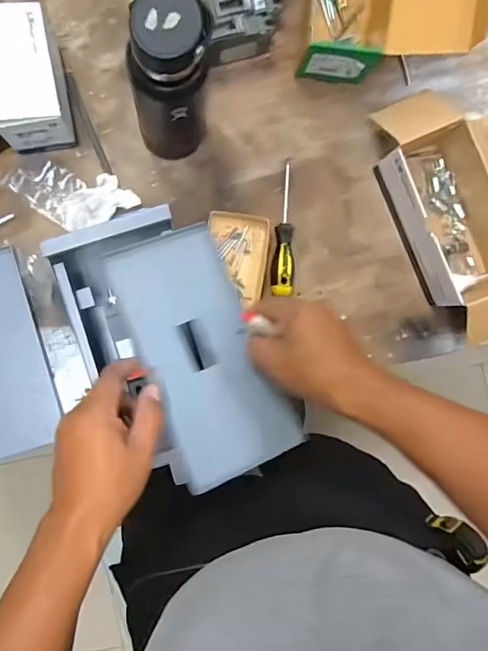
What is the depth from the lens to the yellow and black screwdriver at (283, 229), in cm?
63.9
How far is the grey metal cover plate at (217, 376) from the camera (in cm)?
45.7
